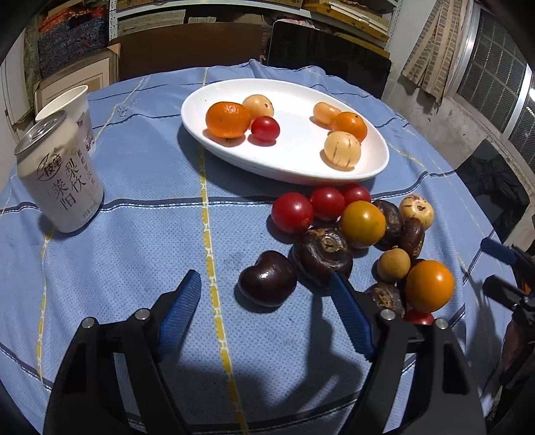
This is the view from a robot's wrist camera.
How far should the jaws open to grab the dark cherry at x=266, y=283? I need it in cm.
approximately 3.2 centimeters
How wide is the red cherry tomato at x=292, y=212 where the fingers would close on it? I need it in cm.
approximately 3.0 centimeters
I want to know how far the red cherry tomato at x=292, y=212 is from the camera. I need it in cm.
approximately 13.8 centimeters
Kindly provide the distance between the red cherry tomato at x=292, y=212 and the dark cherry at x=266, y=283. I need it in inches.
approximately 2.1 inches
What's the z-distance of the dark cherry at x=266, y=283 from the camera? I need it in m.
approximately 0.105 meters
